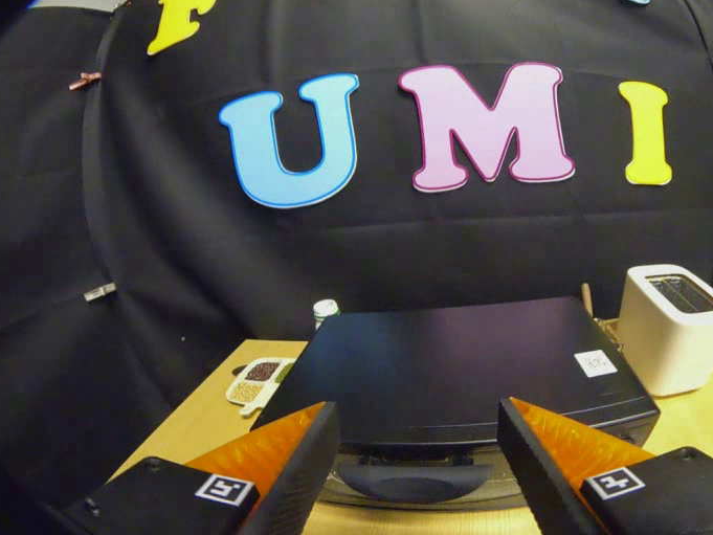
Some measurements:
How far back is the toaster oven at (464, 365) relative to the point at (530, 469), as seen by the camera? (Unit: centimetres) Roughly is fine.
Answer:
20 centimeters.
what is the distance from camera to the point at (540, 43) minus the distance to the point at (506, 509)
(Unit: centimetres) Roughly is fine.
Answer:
28 centimeters.
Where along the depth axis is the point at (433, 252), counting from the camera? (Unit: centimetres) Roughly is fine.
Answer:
73 centimeters.
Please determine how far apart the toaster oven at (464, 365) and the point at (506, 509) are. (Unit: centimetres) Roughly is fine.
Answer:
20 centimeters.
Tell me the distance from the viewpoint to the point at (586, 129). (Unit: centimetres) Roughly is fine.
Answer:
57 centimeters.
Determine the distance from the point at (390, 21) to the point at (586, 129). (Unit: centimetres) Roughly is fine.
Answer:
53 centimeters.
